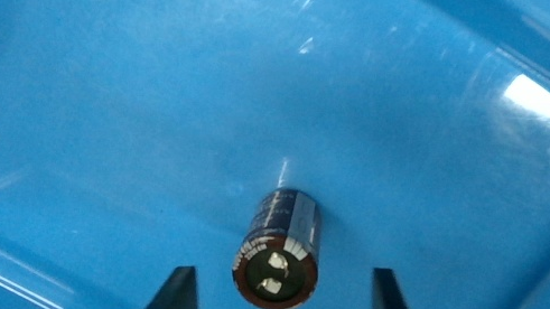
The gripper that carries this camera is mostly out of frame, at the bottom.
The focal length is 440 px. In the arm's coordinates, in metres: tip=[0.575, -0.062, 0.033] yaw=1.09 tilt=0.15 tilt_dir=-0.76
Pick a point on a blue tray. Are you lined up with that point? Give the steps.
Blue tray: pixel (174, 34)
Where the gripper would land: (283, 303)
Offset right in the image ≈ -0.045 m
Offset up in the image ≈ 0.101 m
Image right, in the arm's axes = (cos(yaw), sin(yaw)) = (cos(1.09), sin(1.09)) = (0.462, 0.887)
Image up, in the arm's axes = (-sin(yaw), cos(yaw)) = (-0.887, 0.462)
Move = offset right × image right + offset up × image up = -0.045 × (0.462, 0.887) + 0.101 × (-0.887, 0.462) = (-0.110, 0.007) m
New position = tip + move = (0.575, -0.062) + (-0.110, 0.007) = (0.465, -0.055) m
Length of the move = √((-0.110)² + 0.007²) = 0.110 m
Lined up (within 0.02 m)? 0.110 ≥ 0.02, so no
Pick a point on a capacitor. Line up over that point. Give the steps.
Capacitor: pixel (276, 252)
Where the gripper would land: (283, 303)
Offset right in the image ≈ 0.000 m
Offset up in the image ≈ 0.029 m
Image right, in the arm's axes = (cos(yaw), sin(yaw)) = (cos(1.09), sin(1.09)) = (0.462, 0.887)
Image up, in the arm's axes = (-sin(yaw), cos(yaw)) = (-0.887, 0.462)
Move = offset right × image right + offset up × image up = 0.000 × (0.462, 0.887) + 0.029 × (-0.887, 0.462) = (-0.026, 0.013) m
New position = tip + move = (0.575, -0.062) + (-0.026, 0.013) = (0.549, -0.049) m
Length of the move = √((-0.026)² + 0.013²) = 0.029 m
Lined up already (within 0.02 m)? 0.029 ≥ 0.02, so no
